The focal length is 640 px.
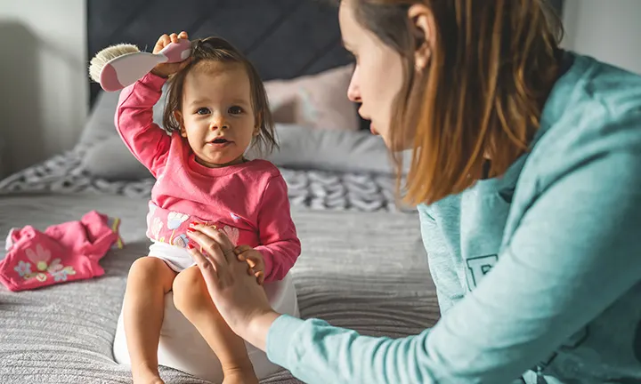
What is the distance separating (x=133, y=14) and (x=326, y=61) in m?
0.89

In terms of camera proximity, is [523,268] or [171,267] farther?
[171,267]

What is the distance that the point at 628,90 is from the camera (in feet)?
2.10

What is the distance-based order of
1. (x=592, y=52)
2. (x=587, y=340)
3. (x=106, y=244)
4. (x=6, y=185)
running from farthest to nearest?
(x=592, y=52), (x=6, y=185), (x=106, y=244), (x=587, y=340)

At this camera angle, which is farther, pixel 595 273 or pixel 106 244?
pixel 106 244

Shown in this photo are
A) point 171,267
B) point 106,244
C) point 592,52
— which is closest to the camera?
point 171,267

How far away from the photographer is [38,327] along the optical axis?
121 cm

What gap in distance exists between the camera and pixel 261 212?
1.15 metres

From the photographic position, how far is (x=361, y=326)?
1.26 meters

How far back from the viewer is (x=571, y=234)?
589 mm

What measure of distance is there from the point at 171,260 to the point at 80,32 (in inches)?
87.7

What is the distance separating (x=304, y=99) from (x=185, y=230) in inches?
62.1

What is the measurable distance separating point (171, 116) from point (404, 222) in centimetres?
94

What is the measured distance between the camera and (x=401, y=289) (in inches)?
57.8

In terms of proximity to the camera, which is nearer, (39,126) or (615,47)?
(615,47)

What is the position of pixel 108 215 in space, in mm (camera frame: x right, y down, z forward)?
(-623, 69, 1868)

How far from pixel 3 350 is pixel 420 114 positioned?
850 mm

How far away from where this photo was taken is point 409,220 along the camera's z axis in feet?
6.42

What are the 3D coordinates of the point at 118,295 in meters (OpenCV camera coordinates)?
(-0.44, 0.22, 1.38)

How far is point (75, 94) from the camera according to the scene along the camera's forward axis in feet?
9.84

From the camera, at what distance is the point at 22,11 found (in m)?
2.94

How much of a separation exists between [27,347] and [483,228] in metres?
0.82

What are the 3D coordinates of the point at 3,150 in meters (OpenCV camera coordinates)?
(-1.48, -0.19, 2.96)
